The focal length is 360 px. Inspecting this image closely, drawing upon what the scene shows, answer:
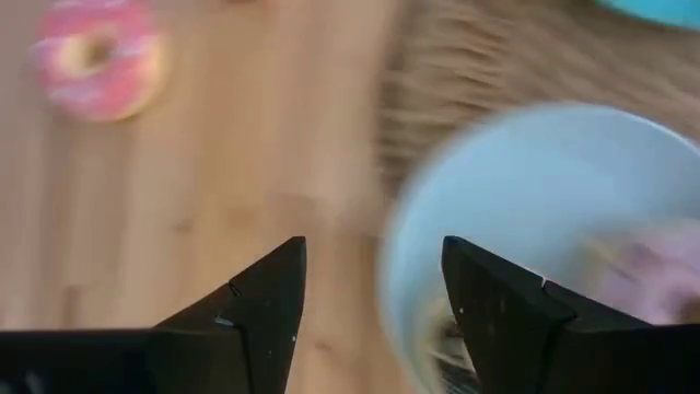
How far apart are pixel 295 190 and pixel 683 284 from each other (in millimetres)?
203

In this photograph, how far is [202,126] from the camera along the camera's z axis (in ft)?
0.774

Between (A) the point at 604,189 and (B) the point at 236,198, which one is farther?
(B) the point at 236,198

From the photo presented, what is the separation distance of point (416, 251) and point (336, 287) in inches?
2.29

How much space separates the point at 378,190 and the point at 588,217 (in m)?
0.119

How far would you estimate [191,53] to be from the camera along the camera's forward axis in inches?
9.35

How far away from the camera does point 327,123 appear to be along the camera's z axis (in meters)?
0.224

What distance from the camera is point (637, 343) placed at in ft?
0.153

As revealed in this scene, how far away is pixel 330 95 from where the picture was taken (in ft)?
0.736

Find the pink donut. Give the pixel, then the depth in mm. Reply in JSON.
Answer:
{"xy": [98, 67], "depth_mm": 247}

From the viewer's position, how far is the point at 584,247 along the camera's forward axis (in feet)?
0.656

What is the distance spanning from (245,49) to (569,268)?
0.787ft

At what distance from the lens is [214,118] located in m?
0.235

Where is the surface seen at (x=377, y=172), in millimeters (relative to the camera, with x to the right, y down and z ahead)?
(18, -14, 219)

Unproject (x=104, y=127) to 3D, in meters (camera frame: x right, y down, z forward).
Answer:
(-0.170, -0.047, 0.246)

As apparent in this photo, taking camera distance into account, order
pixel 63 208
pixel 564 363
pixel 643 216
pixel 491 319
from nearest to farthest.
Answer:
pixel 564 363, pixel 491 319, pixel 643 216, pixel 63 208

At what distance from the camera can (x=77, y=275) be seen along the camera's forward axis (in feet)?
0.812

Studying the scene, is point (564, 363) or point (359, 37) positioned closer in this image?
point (564, 363)
